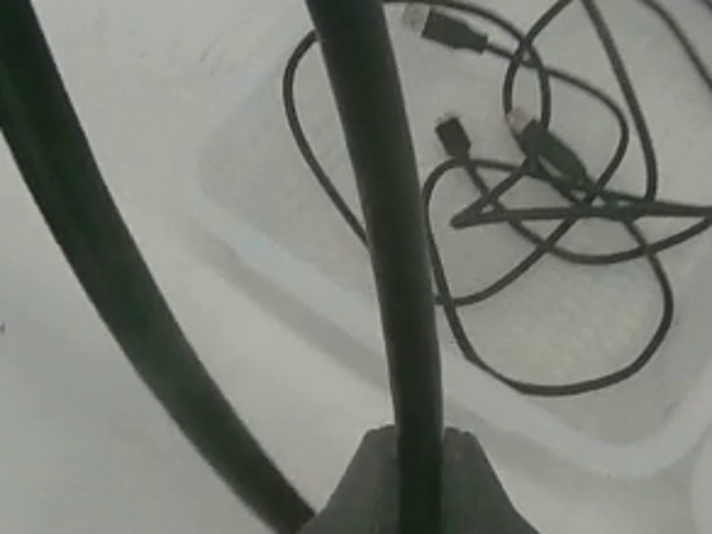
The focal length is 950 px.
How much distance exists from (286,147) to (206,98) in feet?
0.374

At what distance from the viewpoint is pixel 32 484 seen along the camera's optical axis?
1.579 feet

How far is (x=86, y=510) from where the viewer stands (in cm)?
47.3

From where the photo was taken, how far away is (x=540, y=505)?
0.456 metres

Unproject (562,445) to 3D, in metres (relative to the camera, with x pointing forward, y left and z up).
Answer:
(0.364, -0.081, -0.070)

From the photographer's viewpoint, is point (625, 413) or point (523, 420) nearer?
point (523, 420)

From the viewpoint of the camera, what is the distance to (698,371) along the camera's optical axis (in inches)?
15.08

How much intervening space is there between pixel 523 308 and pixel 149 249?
0.209 metres

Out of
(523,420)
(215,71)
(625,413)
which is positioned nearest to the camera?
(523,420)

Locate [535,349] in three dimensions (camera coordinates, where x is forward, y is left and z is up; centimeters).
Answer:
(49.0, -9.4, -4.4)

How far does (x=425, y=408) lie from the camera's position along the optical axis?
11.8 centimetres

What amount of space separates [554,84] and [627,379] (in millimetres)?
187

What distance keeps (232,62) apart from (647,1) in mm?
251

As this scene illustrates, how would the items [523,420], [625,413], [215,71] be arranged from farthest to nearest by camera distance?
[215,71]
[625,413]
[523,420]

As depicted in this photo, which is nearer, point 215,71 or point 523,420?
point 523,420

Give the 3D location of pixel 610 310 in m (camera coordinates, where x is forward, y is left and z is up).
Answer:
(0.497, -0.136, -0.023)

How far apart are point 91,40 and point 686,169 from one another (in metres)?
0.368

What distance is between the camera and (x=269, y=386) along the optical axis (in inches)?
19.54

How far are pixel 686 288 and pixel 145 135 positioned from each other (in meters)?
0.322

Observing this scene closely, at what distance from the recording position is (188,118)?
58.1cm

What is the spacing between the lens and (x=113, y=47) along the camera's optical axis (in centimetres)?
61.0

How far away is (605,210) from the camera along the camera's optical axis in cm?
51.1
